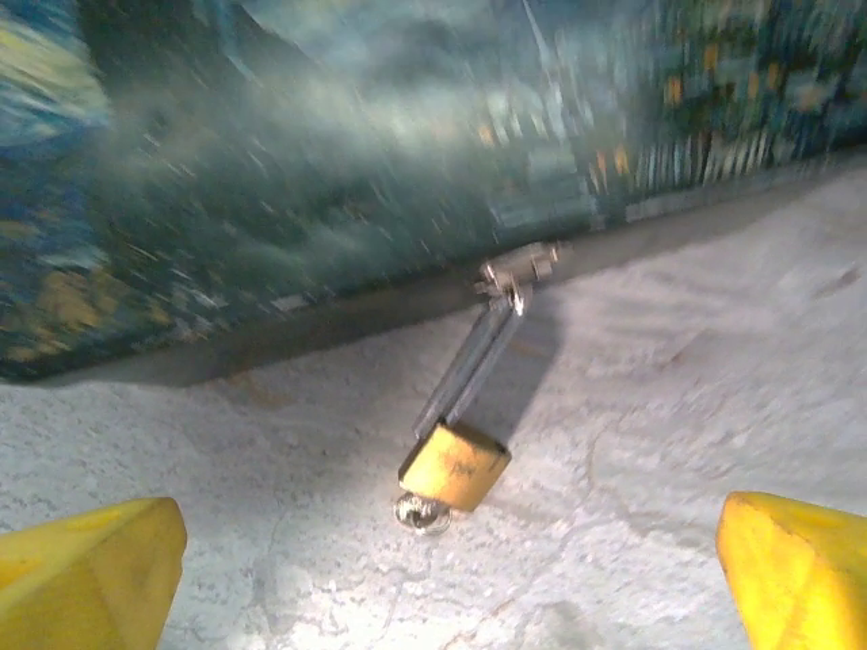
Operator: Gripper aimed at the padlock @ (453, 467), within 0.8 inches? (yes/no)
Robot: No.
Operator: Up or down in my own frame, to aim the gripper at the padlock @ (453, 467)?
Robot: Down.
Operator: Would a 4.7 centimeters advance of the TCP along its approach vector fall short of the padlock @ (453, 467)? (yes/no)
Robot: Yes.
